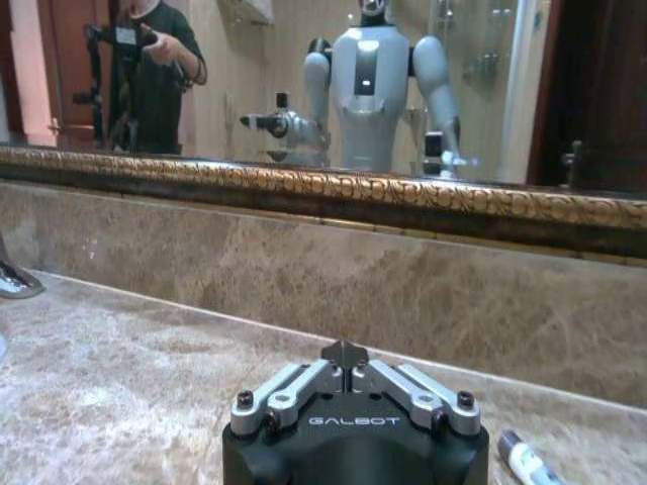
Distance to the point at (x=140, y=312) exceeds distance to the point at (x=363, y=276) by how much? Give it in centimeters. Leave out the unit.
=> 8
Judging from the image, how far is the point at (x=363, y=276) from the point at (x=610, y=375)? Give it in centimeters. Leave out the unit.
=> 28
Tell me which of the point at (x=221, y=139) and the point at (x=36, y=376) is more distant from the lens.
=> point at (x=221, y=139)
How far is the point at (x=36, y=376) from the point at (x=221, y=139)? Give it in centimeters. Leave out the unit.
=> 218
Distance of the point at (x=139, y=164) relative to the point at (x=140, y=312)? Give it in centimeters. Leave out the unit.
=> 17
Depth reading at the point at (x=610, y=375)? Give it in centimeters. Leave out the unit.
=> 36
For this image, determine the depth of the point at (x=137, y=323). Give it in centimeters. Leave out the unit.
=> 48
